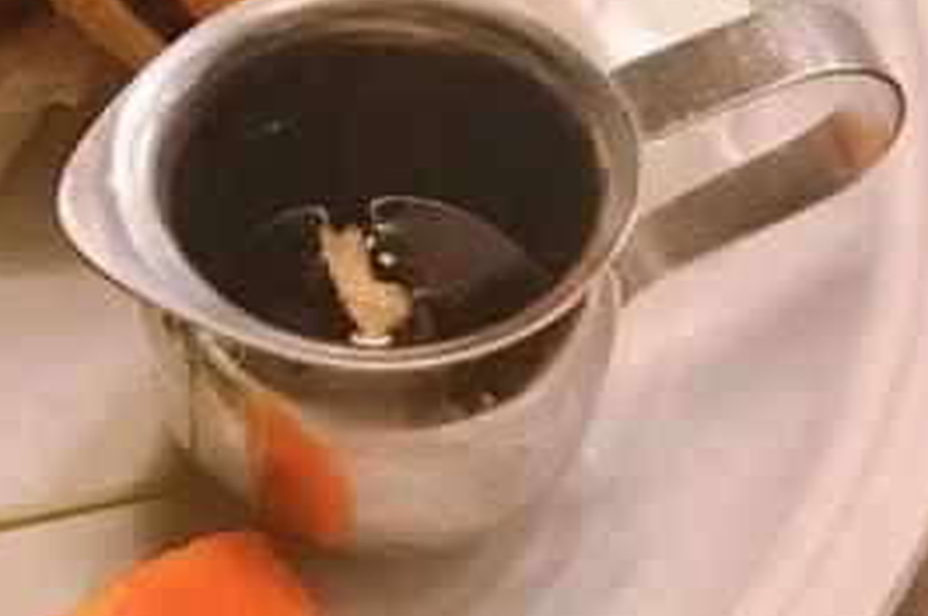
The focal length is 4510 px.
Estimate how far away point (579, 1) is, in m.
0.54
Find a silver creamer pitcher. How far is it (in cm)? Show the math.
Location: (499, 173)
Edge pixels: (148, 327), (891, 82)
Span in the image = √((891 − 148)² + (327 − 82)²) = 782 px
Actual span ≈ 8.9 cm
Distance = focal length × actual span ÷ span in the image = 4510 × 8.9 ÷ 782 = 51.3 cm
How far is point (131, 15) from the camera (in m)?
0.55
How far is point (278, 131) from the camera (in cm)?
52.4
